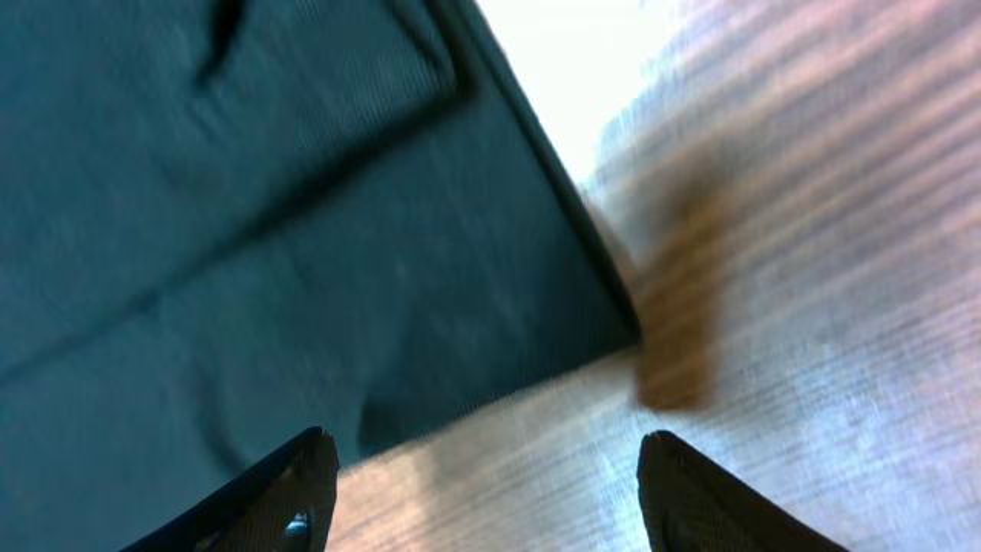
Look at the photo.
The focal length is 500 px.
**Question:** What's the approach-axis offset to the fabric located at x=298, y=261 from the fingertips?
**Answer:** 4.3 centimeters

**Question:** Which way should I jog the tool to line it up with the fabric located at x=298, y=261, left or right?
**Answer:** Left

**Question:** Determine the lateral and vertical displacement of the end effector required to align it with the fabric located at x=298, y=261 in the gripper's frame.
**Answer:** 4.8 centimeters to the left / 2.2 centimeters up

